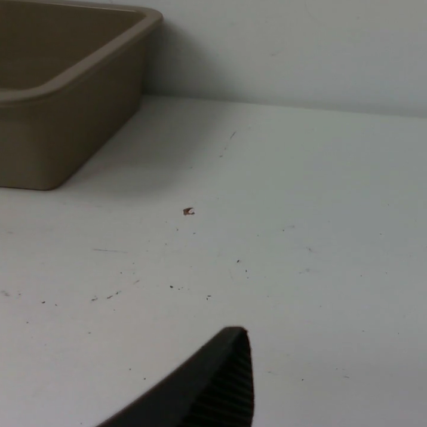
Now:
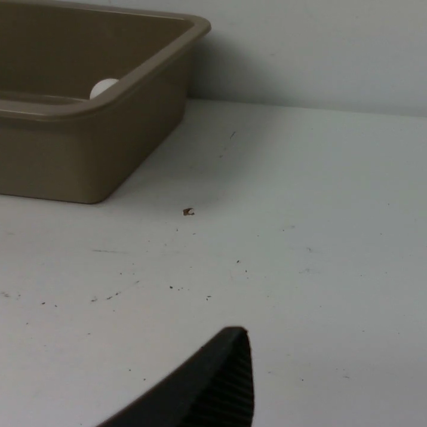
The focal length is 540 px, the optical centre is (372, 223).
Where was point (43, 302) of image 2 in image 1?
[43, 301]
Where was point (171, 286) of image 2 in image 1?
[171, 286]
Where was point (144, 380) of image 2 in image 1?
[144, 379]
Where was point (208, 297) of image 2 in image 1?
[208, 297]
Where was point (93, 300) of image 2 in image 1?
[93, 299]
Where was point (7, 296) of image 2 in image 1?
[7, 295]
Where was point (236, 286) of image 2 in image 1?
[236, 286]
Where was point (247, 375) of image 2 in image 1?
on the gripper
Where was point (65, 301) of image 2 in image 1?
[65, 300]
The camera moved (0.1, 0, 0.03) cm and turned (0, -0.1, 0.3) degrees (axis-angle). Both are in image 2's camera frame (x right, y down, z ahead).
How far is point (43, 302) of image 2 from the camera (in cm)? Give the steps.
In image 1: (43, 301)
Lens distortion: small
Without the rotation = (43, 301) rotated by (0, 0.1, -0.3) degrees = (45, 303)
Shift in x = 45 − 43 = 2 px, too small to triangulate
Depth ≈ 33.0 cm
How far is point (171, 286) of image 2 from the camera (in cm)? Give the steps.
In image 1: (171, 286)
Lens distortion: small
Without the rotation = (171, 286) rotated by (0, 0.1, -0.3) degrees = (172, 287)
Shift in x = 172 − 171 = 1 px, too small to triangulate
Depth ≈ 34.5 cm
